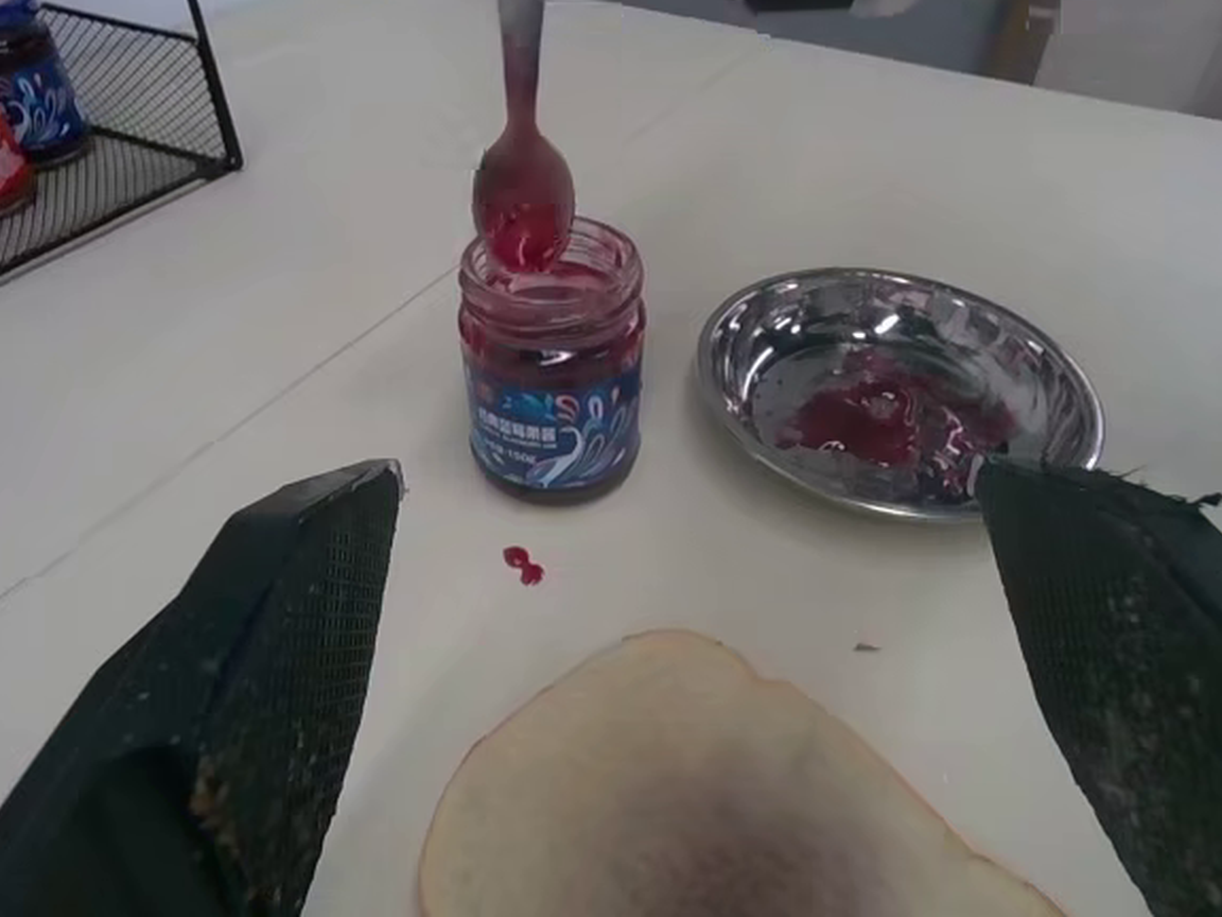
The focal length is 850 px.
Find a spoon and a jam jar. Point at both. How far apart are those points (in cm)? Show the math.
Spoon: pixel (525, 185), depth ~ 22.9 cm
Jam jar: pixel (552, 338), depth ~ 23.0 cm
Difference in the image plane ~ 4.2 cm
Depth difference = 23.0 - 22.9 = 0.1 cm
Straight-line distance = sqrt(difference in the image plane**2 + depth difference**2) = sqrt(4.2**2 + 0.1**2) = 4.2 cm
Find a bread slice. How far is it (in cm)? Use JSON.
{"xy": [667, 784], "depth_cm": 19.3}
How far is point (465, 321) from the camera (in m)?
0.24
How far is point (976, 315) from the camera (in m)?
0.33
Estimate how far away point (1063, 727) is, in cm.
8.3
